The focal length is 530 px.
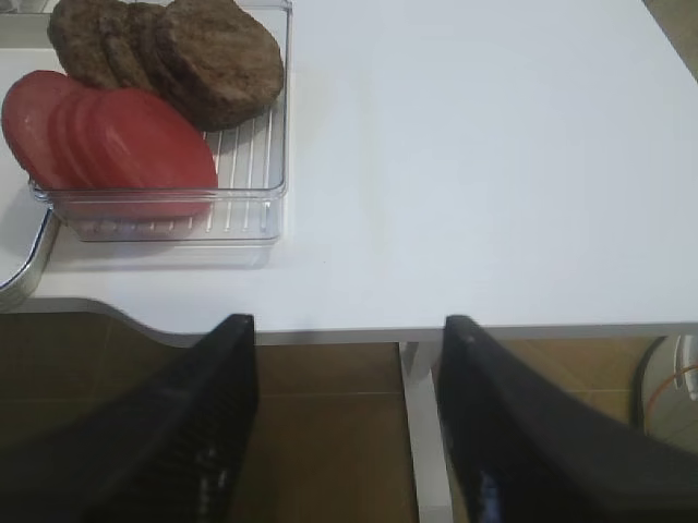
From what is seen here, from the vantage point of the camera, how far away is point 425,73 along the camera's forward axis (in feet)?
1.414

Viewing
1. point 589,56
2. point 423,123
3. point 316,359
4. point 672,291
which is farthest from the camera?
point 316,359

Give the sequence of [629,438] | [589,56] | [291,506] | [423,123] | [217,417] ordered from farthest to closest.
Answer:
[291,506] → [589,56] → [423,123] → [217,417] → [629,438]

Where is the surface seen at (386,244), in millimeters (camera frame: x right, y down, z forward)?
(21, 0, 329)

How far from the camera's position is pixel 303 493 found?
3.190 feet

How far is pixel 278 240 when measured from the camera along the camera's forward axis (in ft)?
1.071

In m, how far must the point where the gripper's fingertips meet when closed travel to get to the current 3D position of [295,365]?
1.020

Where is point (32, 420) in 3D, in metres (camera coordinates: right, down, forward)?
(-0.601, 0.330, 1.009)

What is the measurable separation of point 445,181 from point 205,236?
6.38 inches

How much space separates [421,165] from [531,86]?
132mm

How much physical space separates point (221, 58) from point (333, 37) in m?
0.134

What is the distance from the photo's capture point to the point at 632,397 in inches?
42.90

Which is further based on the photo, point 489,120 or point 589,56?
point 589,56

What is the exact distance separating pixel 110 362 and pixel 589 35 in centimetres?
101.8

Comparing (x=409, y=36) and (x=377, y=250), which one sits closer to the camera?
(x=377, y=250)

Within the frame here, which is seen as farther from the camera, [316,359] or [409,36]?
[316,359]

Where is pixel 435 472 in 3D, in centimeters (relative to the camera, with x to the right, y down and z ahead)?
(15.2, 41.5, 97.6)

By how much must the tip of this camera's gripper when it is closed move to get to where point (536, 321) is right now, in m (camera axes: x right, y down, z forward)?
(0.105, 0.018, 0.180)

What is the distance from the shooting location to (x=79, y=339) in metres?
1.110

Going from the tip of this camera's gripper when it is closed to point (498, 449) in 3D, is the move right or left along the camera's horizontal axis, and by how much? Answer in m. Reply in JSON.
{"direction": "right", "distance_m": 0.023}

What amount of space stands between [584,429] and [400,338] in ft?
0.772

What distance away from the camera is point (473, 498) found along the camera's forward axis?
97 mm

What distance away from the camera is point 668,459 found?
61mm

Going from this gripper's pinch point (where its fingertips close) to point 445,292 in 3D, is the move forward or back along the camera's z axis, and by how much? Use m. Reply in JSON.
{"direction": "forward", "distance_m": 0.188}

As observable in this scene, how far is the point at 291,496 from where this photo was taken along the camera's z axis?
96.9 cm

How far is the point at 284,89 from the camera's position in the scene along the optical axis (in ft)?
1.303

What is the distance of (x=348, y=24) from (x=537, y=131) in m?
0.190
